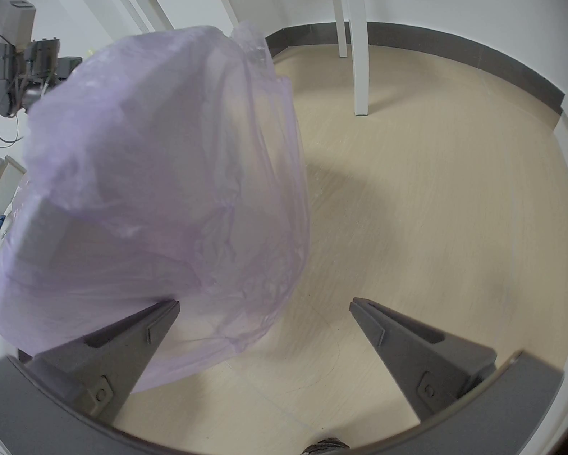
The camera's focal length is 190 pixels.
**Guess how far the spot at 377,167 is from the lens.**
27.8 centimetres

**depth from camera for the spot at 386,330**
7.0 centimetres

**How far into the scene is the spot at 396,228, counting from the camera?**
23.4 centimetres

